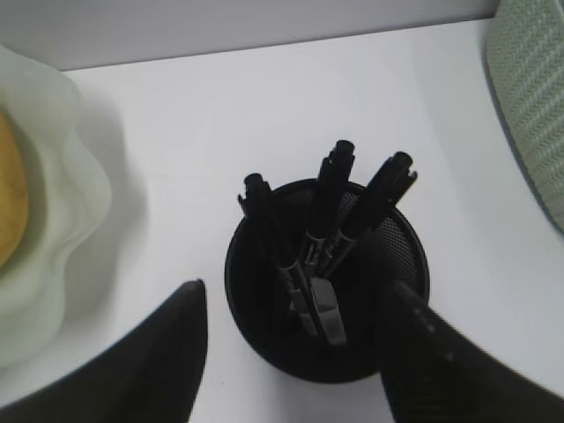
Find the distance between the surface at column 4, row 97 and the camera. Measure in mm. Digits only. 260
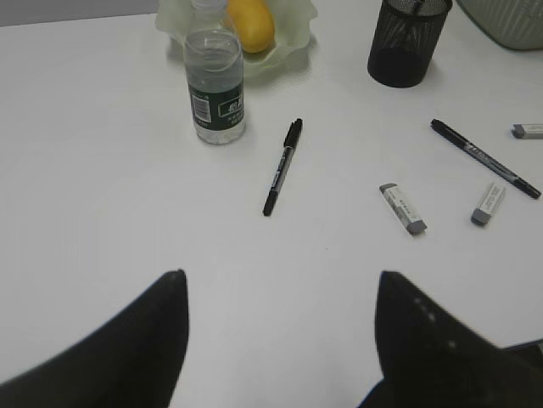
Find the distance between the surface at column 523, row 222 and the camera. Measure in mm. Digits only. 425
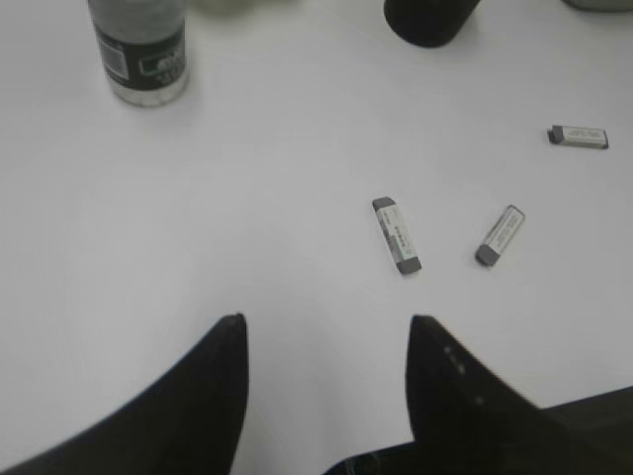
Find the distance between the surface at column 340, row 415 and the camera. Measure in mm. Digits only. 326
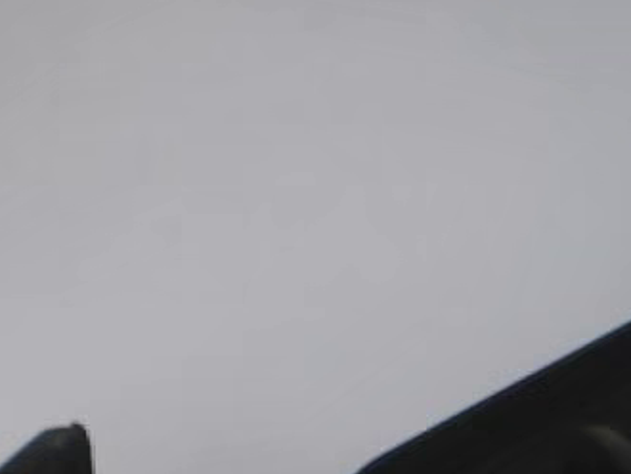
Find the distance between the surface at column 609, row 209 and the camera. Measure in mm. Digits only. 395
